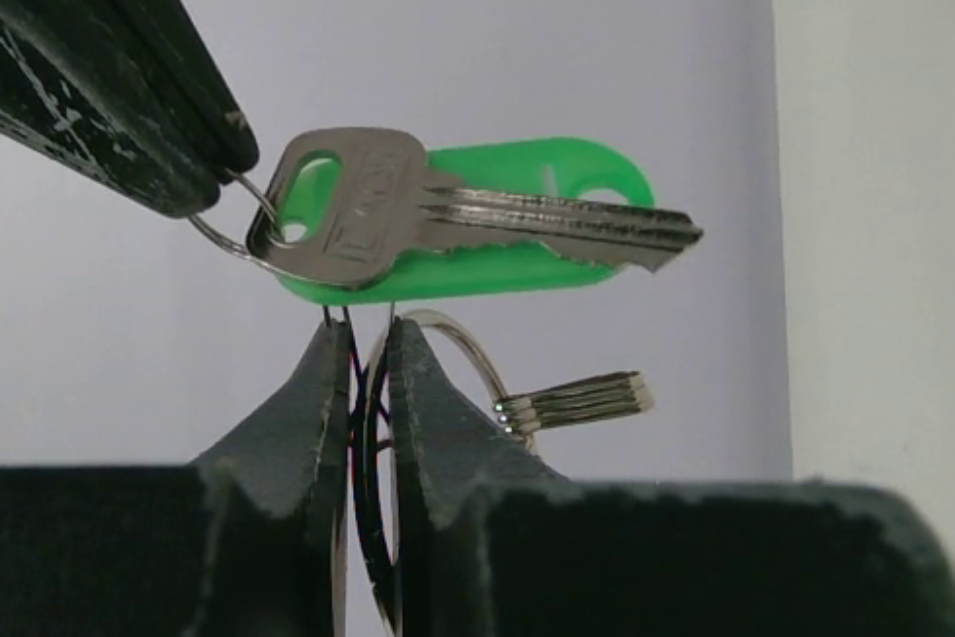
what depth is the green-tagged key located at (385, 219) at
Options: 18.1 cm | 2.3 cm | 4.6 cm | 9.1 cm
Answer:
9.1 cm
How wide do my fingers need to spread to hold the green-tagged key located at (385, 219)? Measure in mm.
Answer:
18 mm
